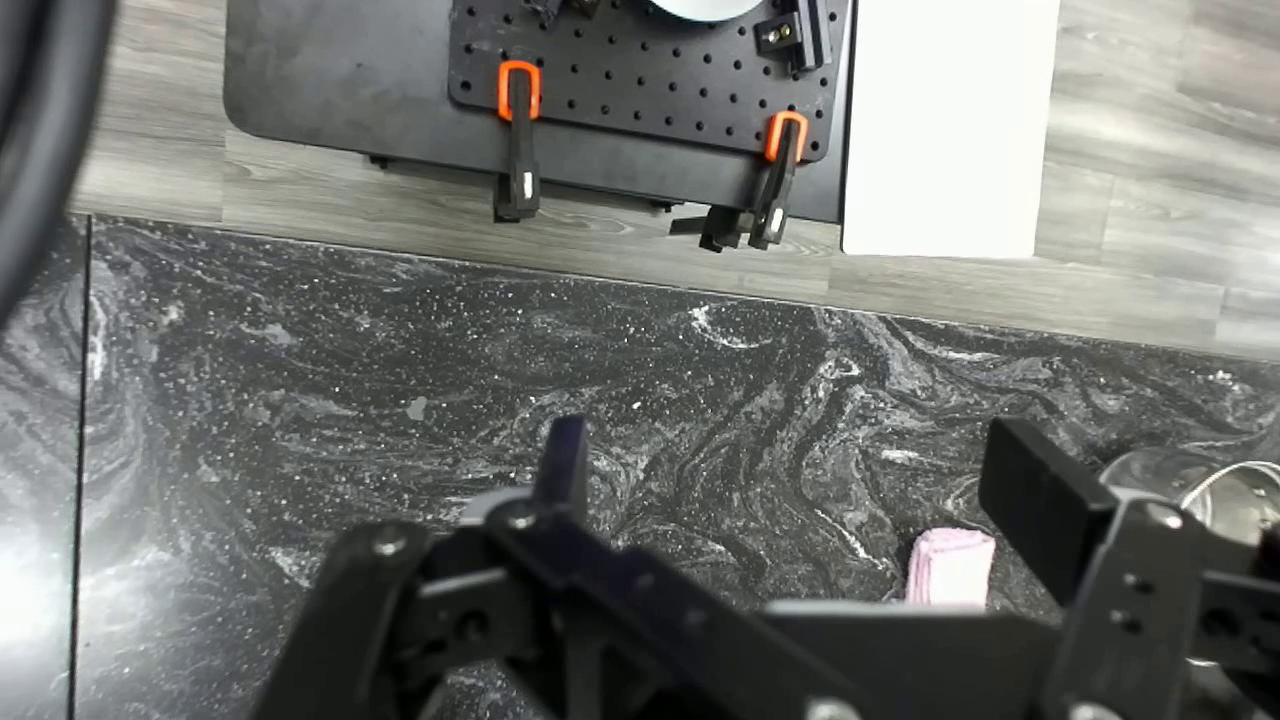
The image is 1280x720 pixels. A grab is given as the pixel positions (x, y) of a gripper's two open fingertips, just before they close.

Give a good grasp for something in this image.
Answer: [[926, 600], [971, 518]]

